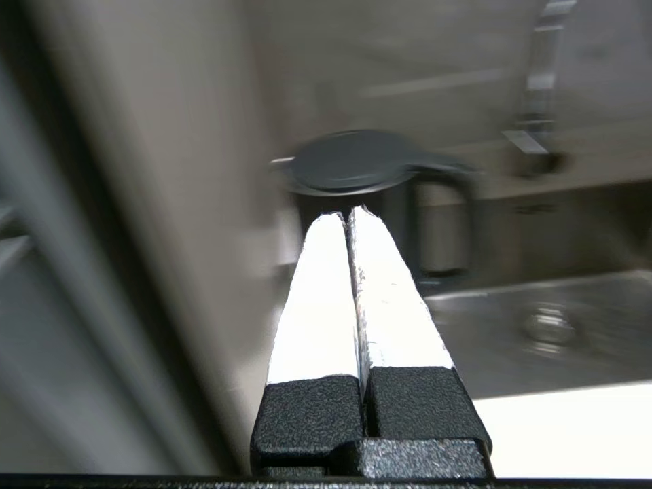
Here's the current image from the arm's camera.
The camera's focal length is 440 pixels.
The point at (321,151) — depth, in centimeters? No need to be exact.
About 44 centimeters.
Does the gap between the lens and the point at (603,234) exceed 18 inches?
Yes.
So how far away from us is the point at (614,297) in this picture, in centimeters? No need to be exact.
About 83 centimeters.
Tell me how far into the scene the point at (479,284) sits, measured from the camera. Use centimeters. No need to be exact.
About 87 centimeters.
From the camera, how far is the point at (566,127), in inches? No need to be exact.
About 31 inches.
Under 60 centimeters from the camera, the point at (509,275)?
No.
